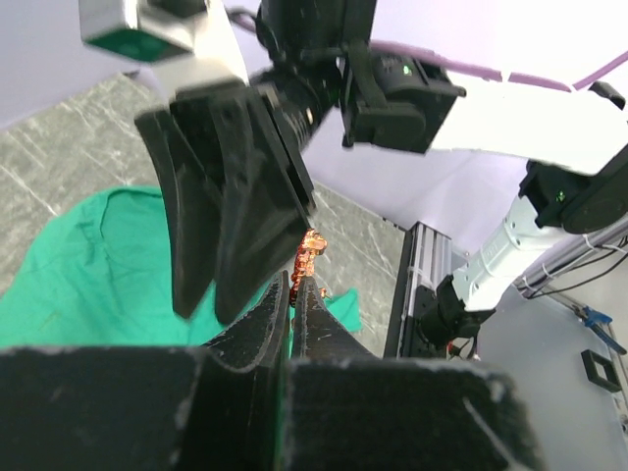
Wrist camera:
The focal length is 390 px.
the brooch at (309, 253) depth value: 0.156 m
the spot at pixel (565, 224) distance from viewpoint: 0.392 m
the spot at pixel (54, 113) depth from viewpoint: 0.664 m
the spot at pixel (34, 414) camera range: 0.031 m
